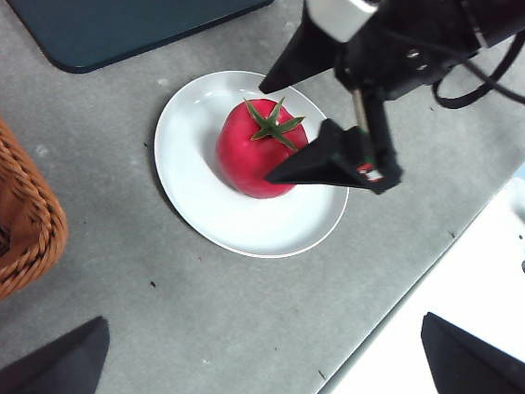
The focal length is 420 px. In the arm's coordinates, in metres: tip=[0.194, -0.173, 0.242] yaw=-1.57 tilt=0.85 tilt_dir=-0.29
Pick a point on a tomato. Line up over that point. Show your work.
Tomato: at (261, 135)
Where the gripper would land: (176, 386)
Gap right in the picture ≈ 0.040 m
Gap up in the picture ≈ 0.181 m
Picture right, in the arm's axes = (cos(yaw), sin(yaw)) = (cos(-1.57), sin(-1.57)) = (0.001, -1.000)
Picture up, in the arm's axes = (-sin(yaw), cos(yaw)) = (1.000, 0.001)
Move = gap right × picture right + gap up × picture up = 0.040 × (0.001, -1.000) + 0.181 × (1.000, 0.001) = (0.181, -0.040) m
New position = tip + move = (0.194, -0.173) + (0.181, -0.040) = (0.375, -0.213) m
Distance to move = √(0.181² + (-0.040)²) = 0.185 m
Already lined up (within 0.02 m)? 0.185 ≥ 0.02, so no
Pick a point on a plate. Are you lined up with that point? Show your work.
Plate: at (279, 227)
Where the gripper would land: (176, 386)
Gap right in the picture ≈ 0.080 m
Gap up in the picture ≈ 0.137 m
Picture right, in the arm's axes = (cos(yaw), sin(yaw)) = (cos(-1.57), sin(-1.57)) = (0.001, -1.000)
Picture up, in the arm's axes = (-sin(yaw), cos(yaw)) = (1.000, 0.001)
Move = gap right × picture right + gap up × picture up = 0.080 × (0.001, -1.000) + 0.137 × (1.000, 0.001) = (0.137, -0.080) m
New position = tip + move = (0.194, -0.173) + (0.137, -0.080) = (0.331, -0.253) m
Distance to move = √(0.137² + (-0.080)²) = 0.159 m
Lined up (within 0.02 m)? 0.159 ≥ 0.02, so no
